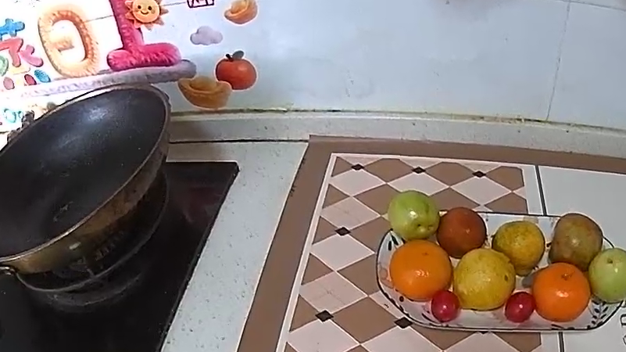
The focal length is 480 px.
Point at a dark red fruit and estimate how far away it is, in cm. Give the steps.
Position in the image: (462, 229)
Edges: (438, 242), (483, 219)
Size in the image = √((483 - 438)² + (242 - 219)²) = 51 px
True size ≈ 5.4 cm
Depth = focal length × true size / size in the image = 480 × 5.4 / 51 = 50.8 cm
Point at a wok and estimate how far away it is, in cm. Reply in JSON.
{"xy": [67, 186], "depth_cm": 56.7}
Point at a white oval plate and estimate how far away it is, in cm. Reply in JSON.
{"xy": [599, 322], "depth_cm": 45.2}
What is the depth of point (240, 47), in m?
0.606
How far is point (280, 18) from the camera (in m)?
0.567
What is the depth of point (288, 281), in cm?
53.6
